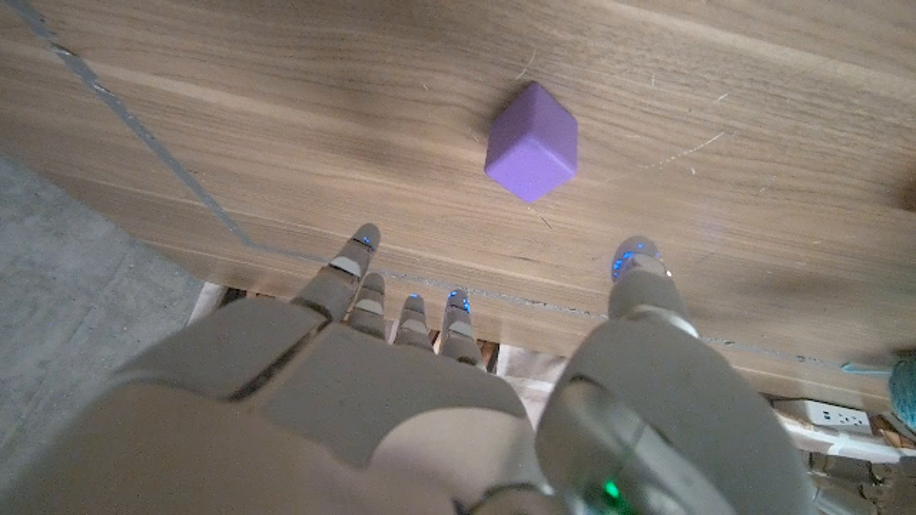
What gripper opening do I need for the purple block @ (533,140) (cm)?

5.7 cm

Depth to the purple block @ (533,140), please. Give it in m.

0.173 m

